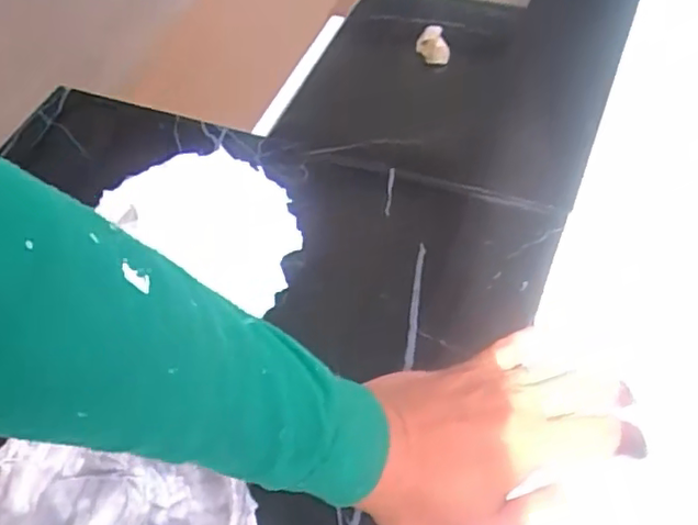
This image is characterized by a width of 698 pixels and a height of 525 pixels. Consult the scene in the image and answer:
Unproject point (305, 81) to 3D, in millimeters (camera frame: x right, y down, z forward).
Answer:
(-58, -240, 920)

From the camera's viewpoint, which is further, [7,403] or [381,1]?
[381,1]

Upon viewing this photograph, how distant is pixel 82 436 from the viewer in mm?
270

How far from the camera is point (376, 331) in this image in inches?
17.12

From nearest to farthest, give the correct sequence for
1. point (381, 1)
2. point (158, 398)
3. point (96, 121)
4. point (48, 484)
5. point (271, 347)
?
point (158, 398) → point (271, 347) → point (48, 484) → point (96, 121) → point (381, 1)

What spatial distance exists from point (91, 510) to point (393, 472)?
167 mm

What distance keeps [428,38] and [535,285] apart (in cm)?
49.4

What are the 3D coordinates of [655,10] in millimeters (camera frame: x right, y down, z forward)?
(367, -301, 834)

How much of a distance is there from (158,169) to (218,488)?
26.6cm

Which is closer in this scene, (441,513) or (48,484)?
(441,513)

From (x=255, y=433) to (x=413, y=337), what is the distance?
16.2cm

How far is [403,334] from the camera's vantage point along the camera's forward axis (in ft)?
1.428

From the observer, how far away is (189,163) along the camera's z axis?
54.2cm

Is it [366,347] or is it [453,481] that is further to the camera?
[366,347]

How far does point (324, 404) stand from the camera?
0.325 meters

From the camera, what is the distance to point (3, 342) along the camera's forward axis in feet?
0.737

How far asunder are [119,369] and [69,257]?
4.5 cm

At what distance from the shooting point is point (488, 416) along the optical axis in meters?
0.358

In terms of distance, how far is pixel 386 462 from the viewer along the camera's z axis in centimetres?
34.2

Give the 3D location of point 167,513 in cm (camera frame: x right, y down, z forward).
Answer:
(-9.5, 13.1, 36.1)

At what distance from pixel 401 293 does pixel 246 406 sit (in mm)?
185

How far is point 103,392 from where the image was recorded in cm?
25.3

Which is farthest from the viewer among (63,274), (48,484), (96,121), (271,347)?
(96,121)
